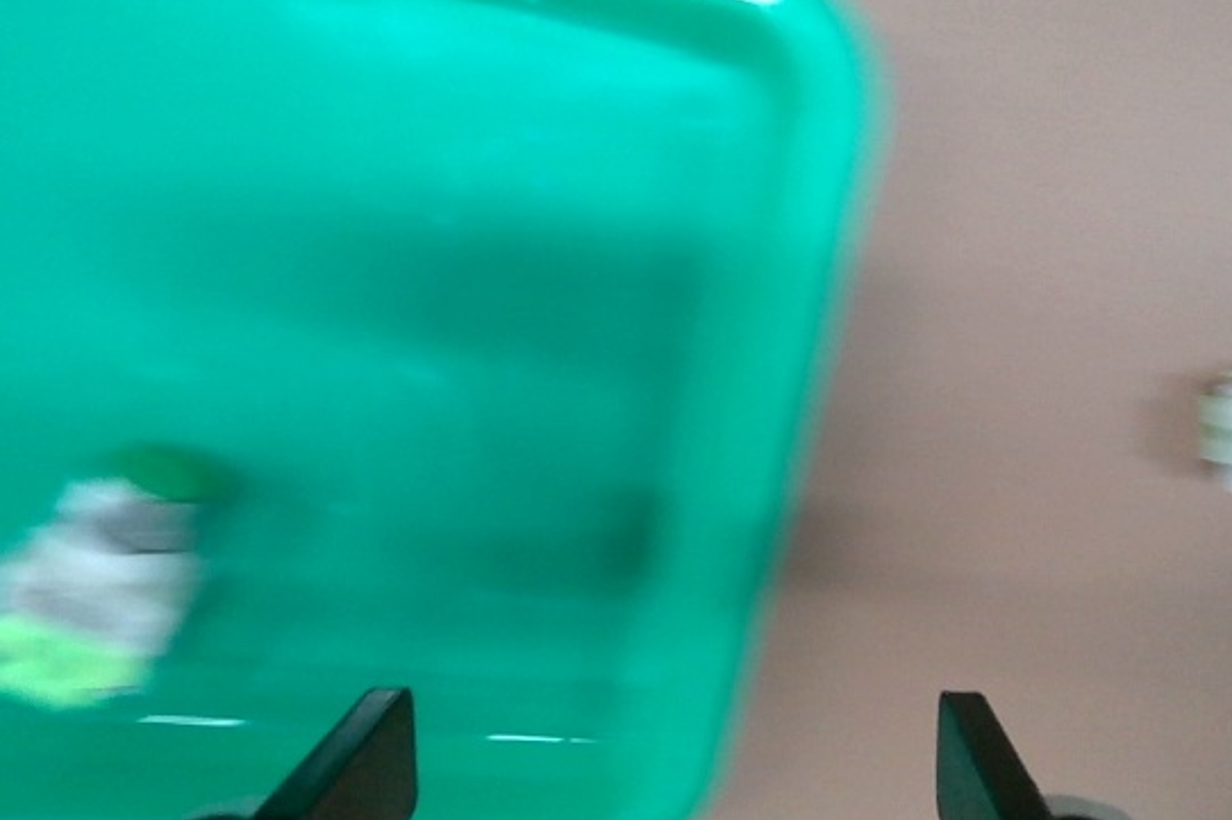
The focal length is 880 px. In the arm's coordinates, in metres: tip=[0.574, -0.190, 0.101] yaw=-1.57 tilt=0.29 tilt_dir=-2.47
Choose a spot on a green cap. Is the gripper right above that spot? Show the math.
Green cap: at (173, 473)
Going straight down, the gripper lands at: (632, 475)
Error right in the image ≈ -0.125 m
Error up in the image ≈ 0.013 m
Image right, in the arm's axes = (cos(yaw), sin(yaw)) = (cos(-1.57), sin(-1.57)) = (0.001, -1.000)
Image up, in the arm's axes = (-sin(yaw), cos(yaw)) = (1.000, 0.001)
Move = error right · image right + error up · image up = -0.125 · (0.001, -1.000) + 0.013 · (1.000, 0.001) = (0.013, 0.125) m
New position = tip + move = (0.574, -0.190) + (0.013, 0.125) = (0.587, -0.065) m
Distance to move = √(0.013² + 0.125²) = 0.126 m
Lined up (within 0.02 m)? 0.126 ≥ 0.02, so no
